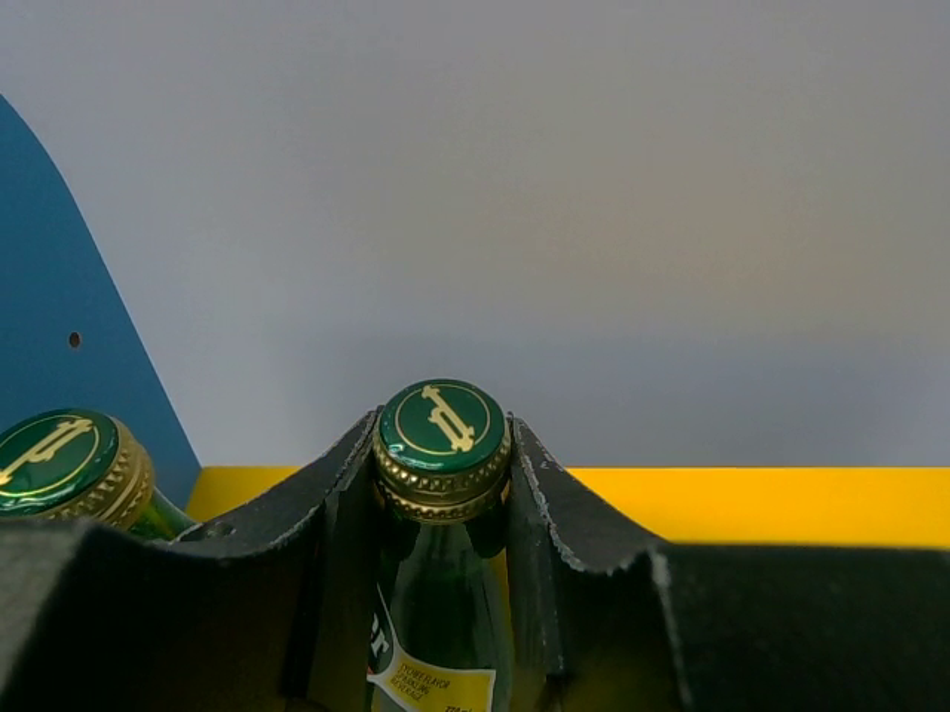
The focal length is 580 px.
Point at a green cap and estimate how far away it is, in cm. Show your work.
Position in the image: (443, 441)
Edge pixels: (374, 451), (509, 451)
Size in the image = 509 - 374 = 135 px
Real size ≈ 2.6 cm
Depth = focal length * real size / size in the image = 580 * 2.6 / 135 = 11.2 cm
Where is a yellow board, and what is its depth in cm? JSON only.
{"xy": [769, 505], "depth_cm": 32.0}
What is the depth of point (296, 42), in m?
0.281
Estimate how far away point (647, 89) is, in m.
0.286
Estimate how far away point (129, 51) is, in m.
0.289
